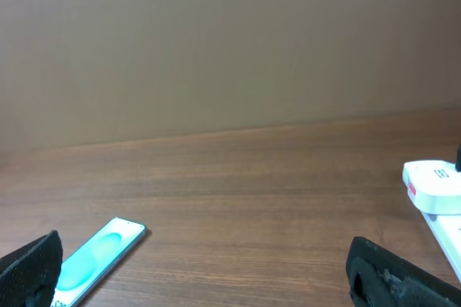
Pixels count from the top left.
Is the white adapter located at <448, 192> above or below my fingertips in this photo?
above

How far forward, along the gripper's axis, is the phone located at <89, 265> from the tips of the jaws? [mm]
187 mm

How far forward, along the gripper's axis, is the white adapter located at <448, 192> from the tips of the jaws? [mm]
162 mm

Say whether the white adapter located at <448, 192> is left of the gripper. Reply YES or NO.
NO

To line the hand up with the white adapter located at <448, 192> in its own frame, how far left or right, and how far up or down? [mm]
right: 228 mm, down: 87 mm

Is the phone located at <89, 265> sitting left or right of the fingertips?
left

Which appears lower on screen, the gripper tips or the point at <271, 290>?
the point at <271, 290>

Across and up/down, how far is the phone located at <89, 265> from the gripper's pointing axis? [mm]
left: 140 mm, down: 211 mm

